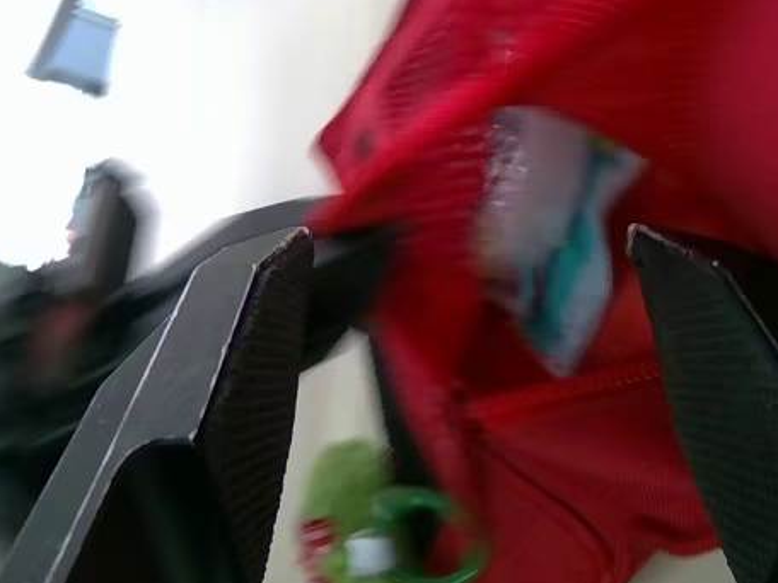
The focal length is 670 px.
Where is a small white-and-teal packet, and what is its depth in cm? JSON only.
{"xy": [558, 232], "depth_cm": 12.0}
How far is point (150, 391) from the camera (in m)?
0.063
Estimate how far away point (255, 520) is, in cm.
6.7
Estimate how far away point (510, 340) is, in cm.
13.1
